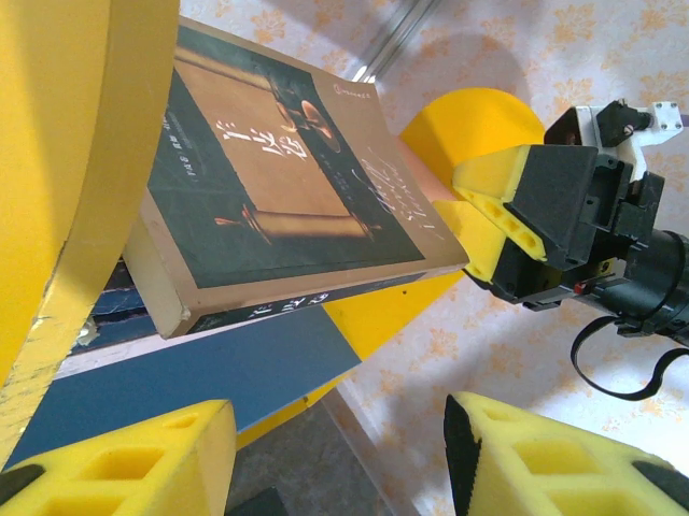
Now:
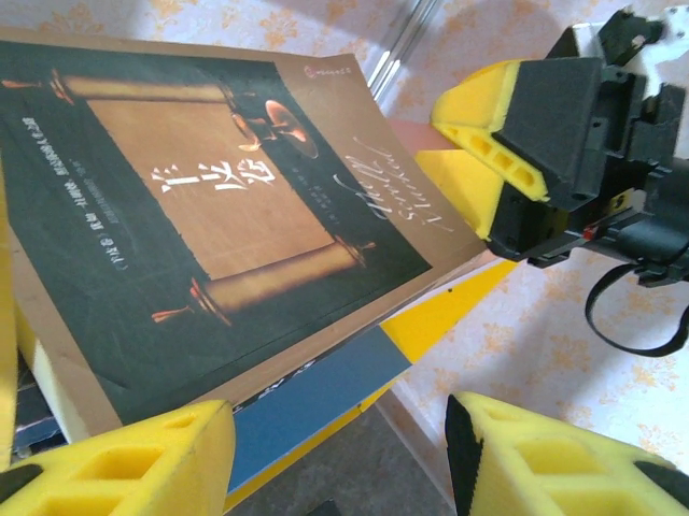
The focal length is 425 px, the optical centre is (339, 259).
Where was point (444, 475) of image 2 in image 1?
[381, 473]
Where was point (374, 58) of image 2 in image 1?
[352, 70]
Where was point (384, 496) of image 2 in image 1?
[324, 488]
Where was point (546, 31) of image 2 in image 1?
[508, 68]
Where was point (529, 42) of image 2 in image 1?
[493, 75]
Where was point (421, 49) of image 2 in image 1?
[396, 68]
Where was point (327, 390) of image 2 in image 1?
[281, 377]
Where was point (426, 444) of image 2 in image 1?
[367, 443]
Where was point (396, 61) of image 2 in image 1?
[372, 76]
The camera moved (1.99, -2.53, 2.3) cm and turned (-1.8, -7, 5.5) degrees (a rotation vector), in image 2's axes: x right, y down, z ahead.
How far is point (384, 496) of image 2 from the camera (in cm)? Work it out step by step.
Match in image 1: (324, 488)
Lens distortion: small
Without the rotation = (324, 488) rotated by (1.8, 7, -5.5) degrees = (397, 470)
Parallax in y = 470 - 496 = -26 px
Pixels from centre = 470 - 259 = 211 px
Depth = (focal length * move down - pixels from centre * move ahead) / parallax = (425 * (-2.53) - 211 * 2.3) / (-26) = (-1075.25 - 485.3) / (-26) = -1560.55 / (-26) = 60.0 cm
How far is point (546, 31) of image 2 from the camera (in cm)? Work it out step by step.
Match in image 1: (508, 68)
Lens distortion: small
Without the rotation = (508, 68) rotated by (1.8, 7, -5.5) degrees = (553, 21)
Parallax in y = 21 - 31 = -10 px
Pixels from centre = 21 - 259 = -238 px
Depth = (focal length * move down - pixels from centre * move ahead) / parallax = (425 * (-2.53) - (-238) * 2.3) / (-10) = (-1075.25 - (-547.4)) / (-10) = -527.85 / (-10) = 52.8 cm
